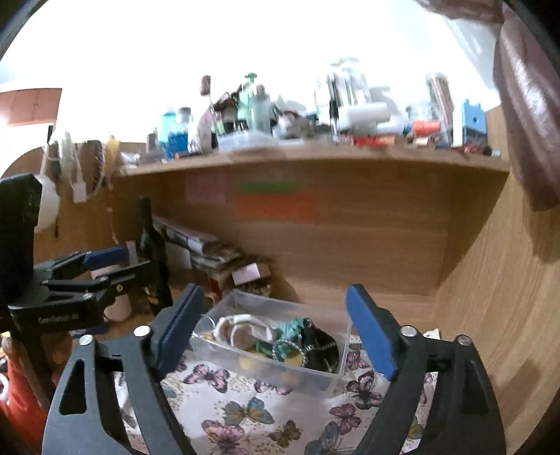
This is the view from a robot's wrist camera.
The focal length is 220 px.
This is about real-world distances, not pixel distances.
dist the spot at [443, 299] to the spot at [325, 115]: 46.6 centimetres
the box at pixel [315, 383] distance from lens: 25.0 centimetres
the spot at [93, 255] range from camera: 16.8 centimetres
